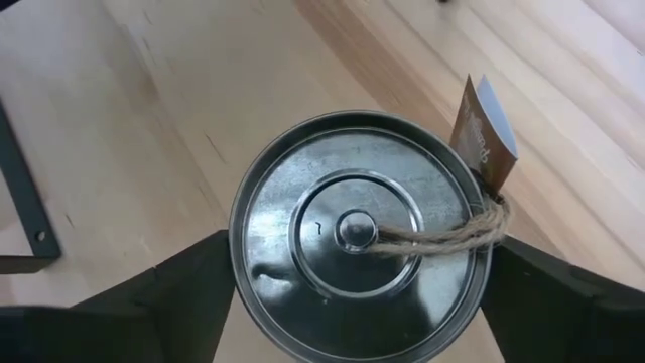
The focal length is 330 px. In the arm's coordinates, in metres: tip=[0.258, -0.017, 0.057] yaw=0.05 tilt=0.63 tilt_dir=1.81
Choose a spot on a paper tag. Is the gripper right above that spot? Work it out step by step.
Paper tag: at (482, 139)
Spot straight below the gripper: (351, 238)
Gap right in the image ~ 0.040 m
Gap up in the image ~ 0.028 m
Image right, in the arm's axes = (cos(yaw), sin(yaw)) = (cos(0.05), sin(0.05)) = (0.999, 0.050)
Image up, in the arm's axes = (-sin(yaw), cos(yaw)) = (-0.050, 0.999)
Move = gap right * image right + gap up * image up = 0.040 * (0.999, 0.050) + 0.028 * (-0.050, 0.999) = (0.039, 0.030) m
New position = tip + move = (0.258, -0.017) + (0.039, 0.030) = (0.297, 0.013) m
Distance to move = sqrt(0.039**2 + 0.030**2) = 0.049 m
Lined up (within 0.02 m)? 0.049 >= 0.02, so no
